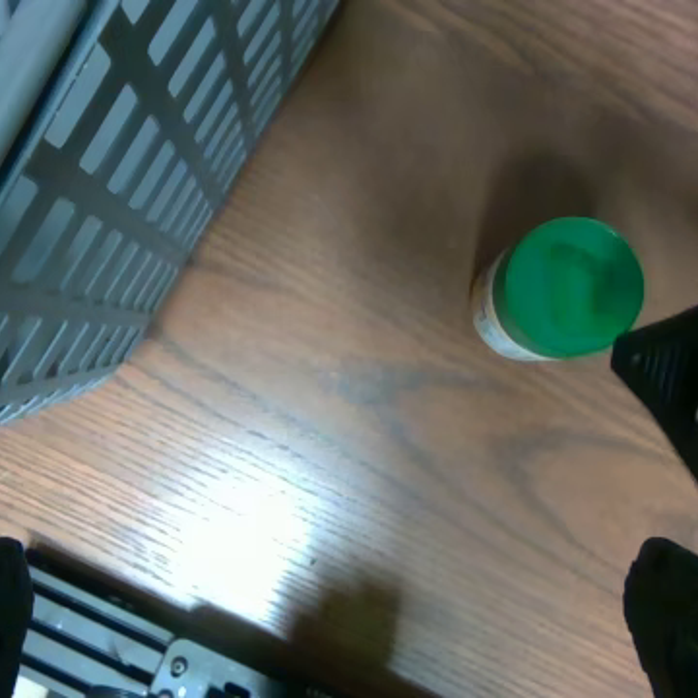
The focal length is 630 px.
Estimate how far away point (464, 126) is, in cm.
38.2
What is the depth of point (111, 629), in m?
0.361
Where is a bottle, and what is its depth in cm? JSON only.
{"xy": [561, 287], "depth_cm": 29.3}
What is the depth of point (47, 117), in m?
0.114
